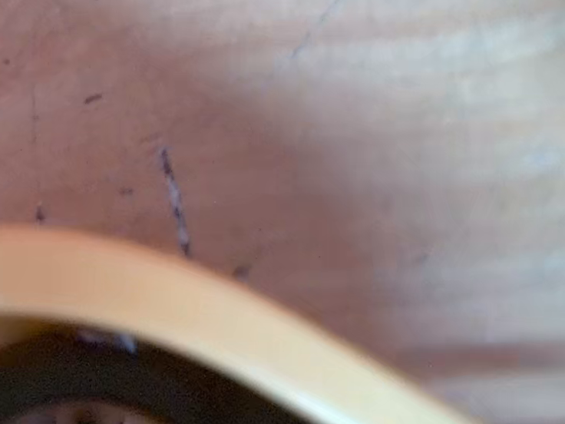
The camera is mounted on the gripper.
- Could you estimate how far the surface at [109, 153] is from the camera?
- Its depth is about 9.9 centimeters.
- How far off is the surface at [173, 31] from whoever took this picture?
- About 10.4 centimeters from the camera.
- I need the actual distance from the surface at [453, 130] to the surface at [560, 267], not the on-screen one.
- That's roughly 3.6 centimeters.
